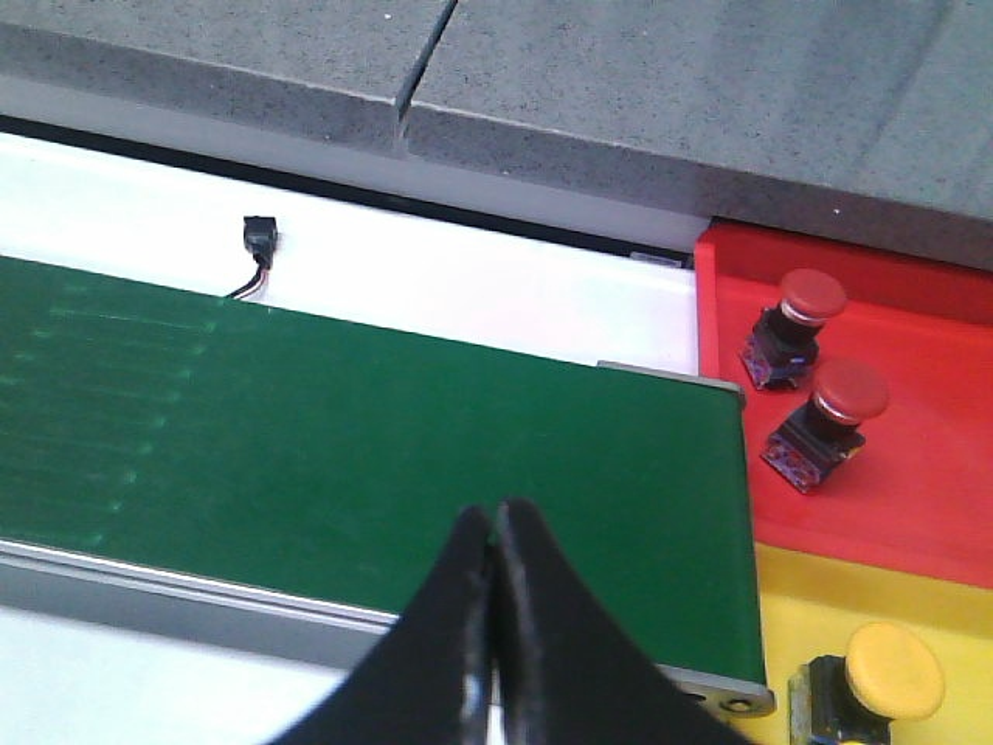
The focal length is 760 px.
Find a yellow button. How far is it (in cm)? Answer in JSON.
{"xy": [894, 674], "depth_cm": 29.8}
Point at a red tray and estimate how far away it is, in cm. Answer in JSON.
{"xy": [908, 505], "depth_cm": 43.8}
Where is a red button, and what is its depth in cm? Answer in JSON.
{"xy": [812, 291], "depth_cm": 43.7}
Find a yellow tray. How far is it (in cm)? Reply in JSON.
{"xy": [818, 598], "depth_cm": 39.1}
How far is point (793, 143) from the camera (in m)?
0.510
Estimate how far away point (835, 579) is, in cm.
38.4
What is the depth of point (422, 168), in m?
0.539
